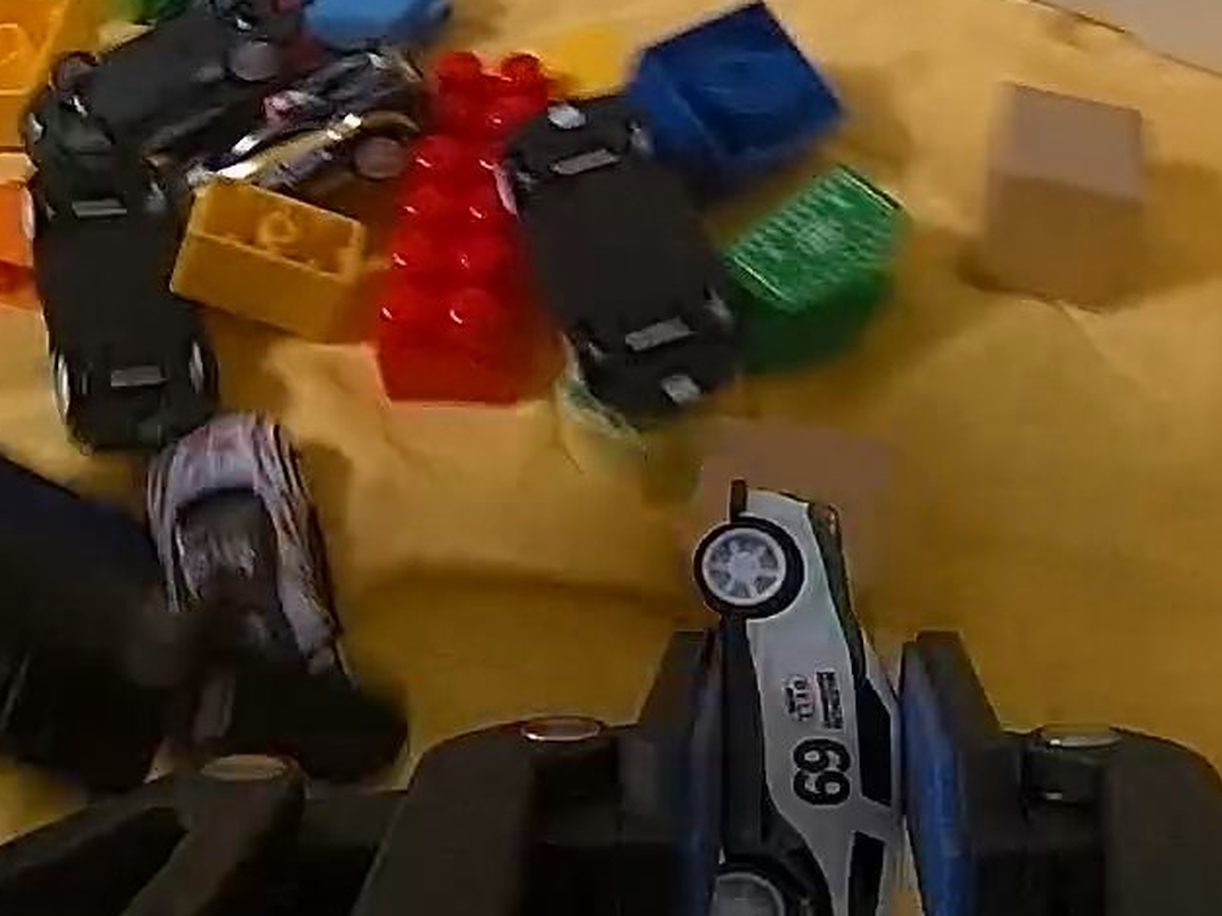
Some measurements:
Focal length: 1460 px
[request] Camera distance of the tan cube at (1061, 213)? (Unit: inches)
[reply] around 10.0in
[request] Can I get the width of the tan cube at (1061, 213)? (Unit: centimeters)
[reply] around 2.8cm
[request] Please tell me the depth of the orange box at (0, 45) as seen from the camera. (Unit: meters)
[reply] around 0.273m
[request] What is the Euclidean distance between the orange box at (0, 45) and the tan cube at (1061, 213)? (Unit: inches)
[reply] around 8.8in
